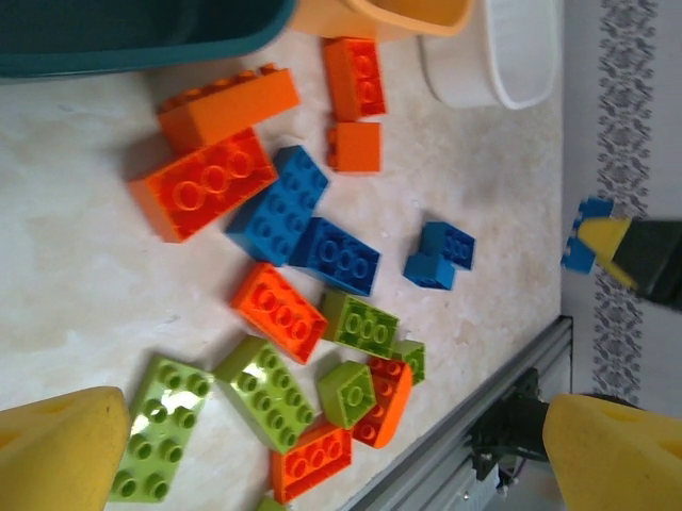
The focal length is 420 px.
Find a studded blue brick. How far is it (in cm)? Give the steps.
Location: (269, 226)
Opposite edges: (250, 254), (312, 161)
Apparent size = sqrt((312 - 250)^2 + (254 - 161)^2) = 112 px
True size: about 6.4 cm
Distance = focal length * true size / apparent size = 420 * 6.4 / 112 = 24.0 cm
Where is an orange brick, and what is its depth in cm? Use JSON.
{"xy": [203, 116], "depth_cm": 18.0}
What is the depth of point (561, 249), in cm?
69.0
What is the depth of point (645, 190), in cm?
65.6
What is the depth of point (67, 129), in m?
0.170
